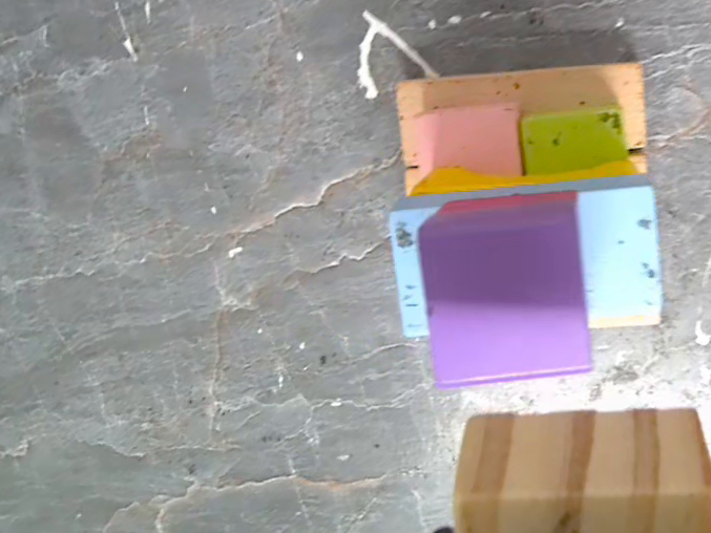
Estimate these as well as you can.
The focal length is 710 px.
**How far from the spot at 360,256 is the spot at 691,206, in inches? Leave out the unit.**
4.4

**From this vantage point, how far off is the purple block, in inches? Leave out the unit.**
5.1

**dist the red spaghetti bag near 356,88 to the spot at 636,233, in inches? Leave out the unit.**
not visible

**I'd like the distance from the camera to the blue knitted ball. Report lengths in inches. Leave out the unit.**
no blue knitted ball in view

